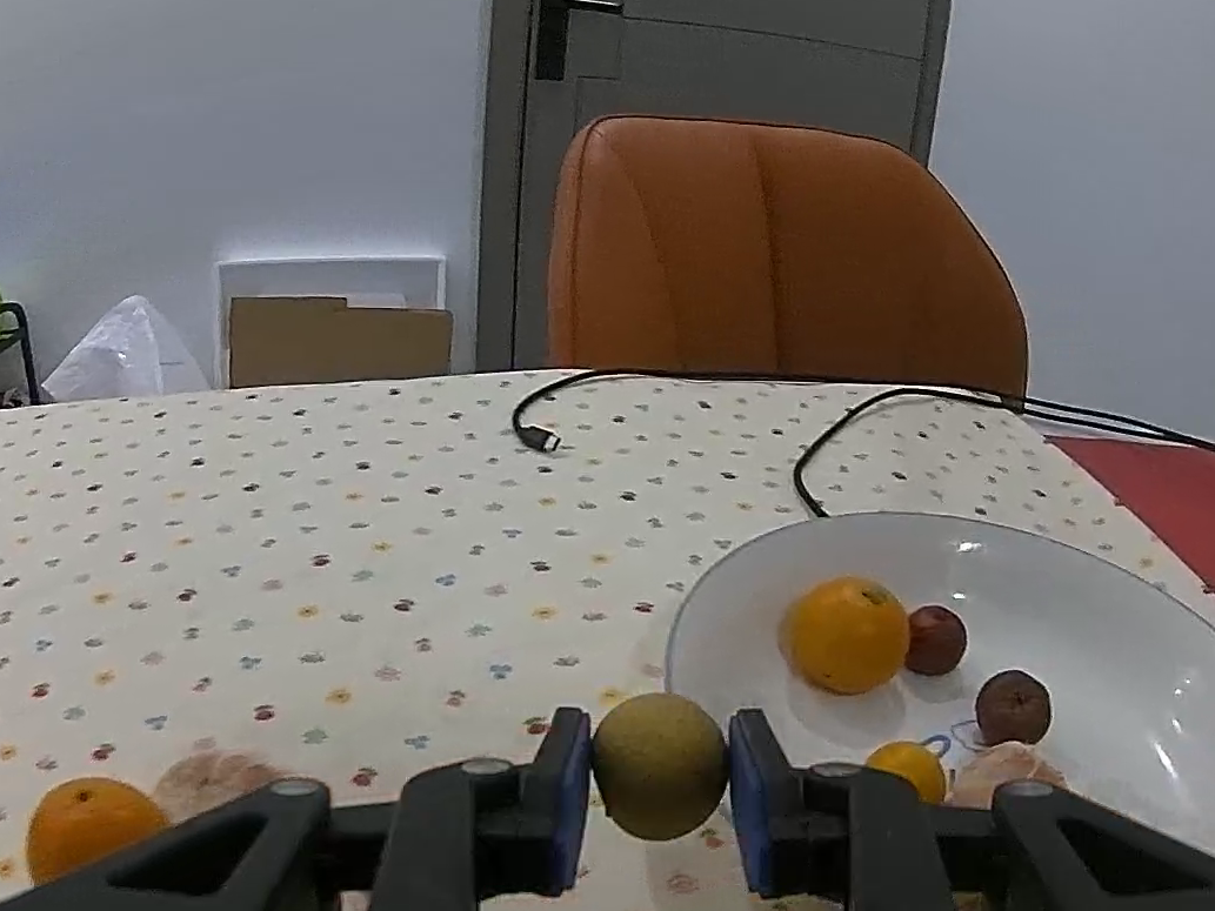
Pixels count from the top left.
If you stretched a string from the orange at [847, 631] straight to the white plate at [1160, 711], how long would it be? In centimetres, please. 12.2
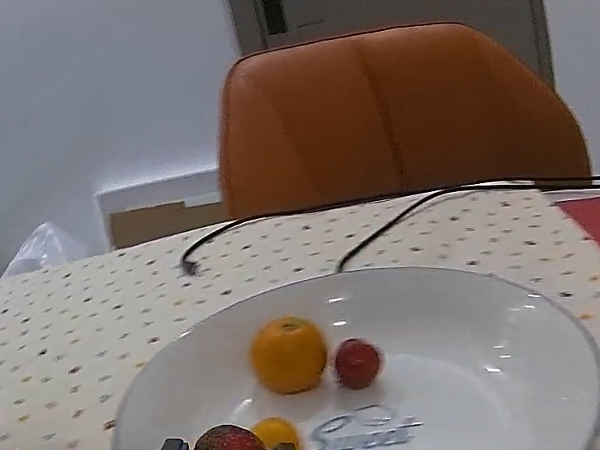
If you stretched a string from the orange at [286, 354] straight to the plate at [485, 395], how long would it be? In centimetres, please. 9.8
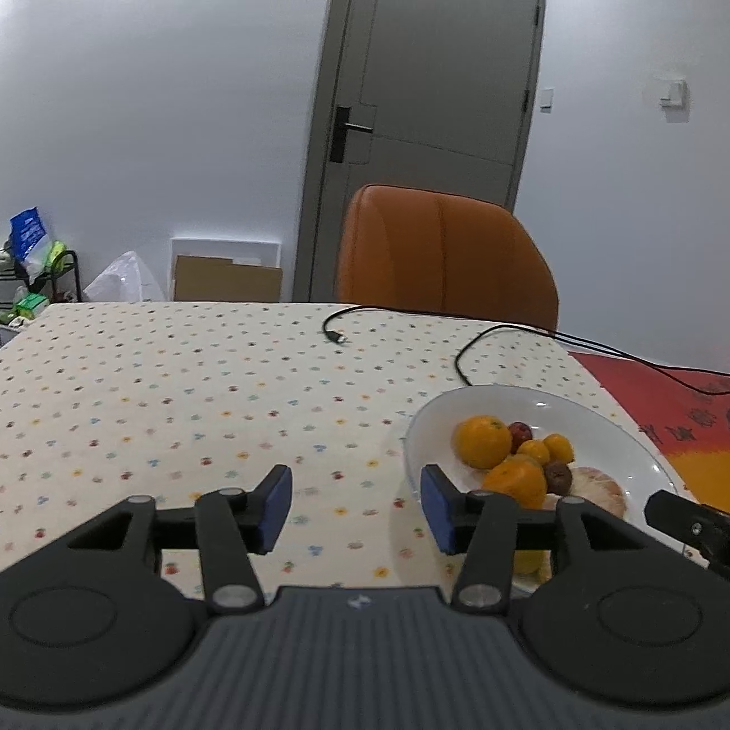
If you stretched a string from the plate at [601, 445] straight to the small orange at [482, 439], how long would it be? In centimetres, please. 11.5
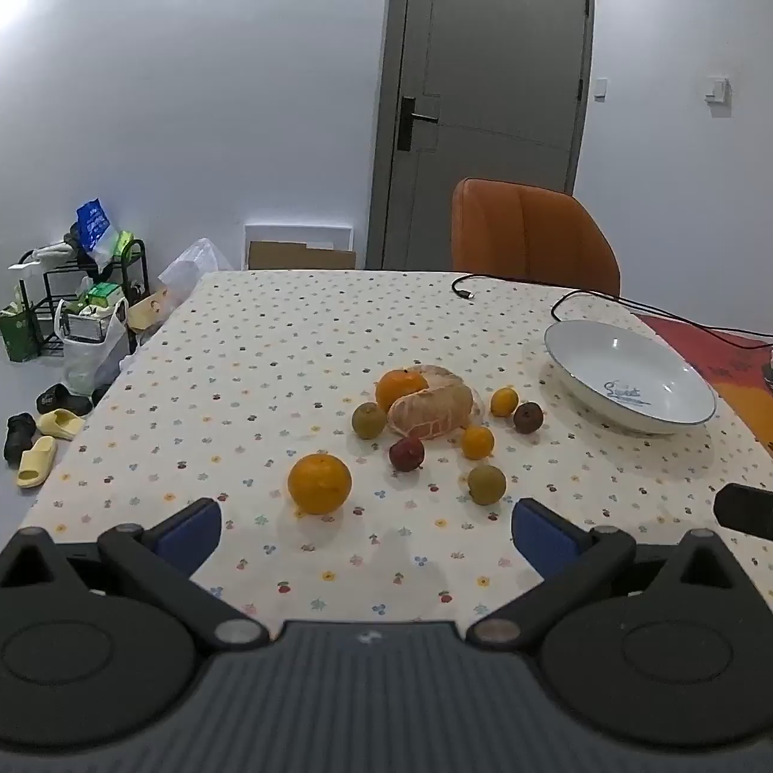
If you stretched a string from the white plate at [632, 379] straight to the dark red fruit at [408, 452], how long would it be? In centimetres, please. 32.0
